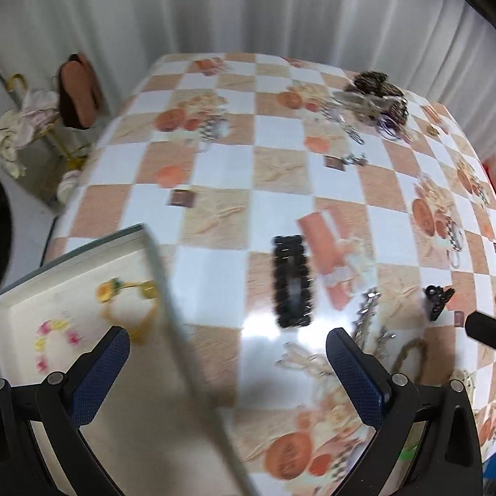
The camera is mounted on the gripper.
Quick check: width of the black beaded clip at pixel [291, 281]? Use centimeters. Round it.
Approximately 3 cm
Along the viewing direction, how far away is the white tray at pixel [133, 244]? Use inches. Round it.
Approximately 7 in
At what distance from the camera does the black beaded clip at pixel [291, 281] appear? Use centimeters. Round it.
Approximately 19 cm
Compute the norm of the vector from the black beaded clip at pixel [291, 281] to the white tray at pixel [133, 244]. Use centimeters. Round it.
Approximately 13 cm
